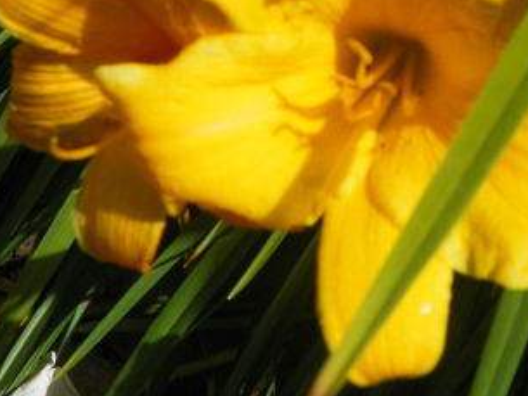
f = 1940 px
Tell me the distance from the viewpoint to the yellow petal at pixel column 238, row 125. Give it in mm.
379 mm

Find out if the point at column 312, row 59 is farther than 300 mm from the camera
yes

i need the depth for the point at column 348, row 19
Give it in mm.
399 mm

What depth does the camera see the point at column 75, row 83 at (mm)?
401 mm

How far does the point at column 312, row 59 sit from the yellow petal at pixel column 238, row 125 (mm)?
25 mm

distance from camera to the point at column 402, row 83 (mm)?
401 mm

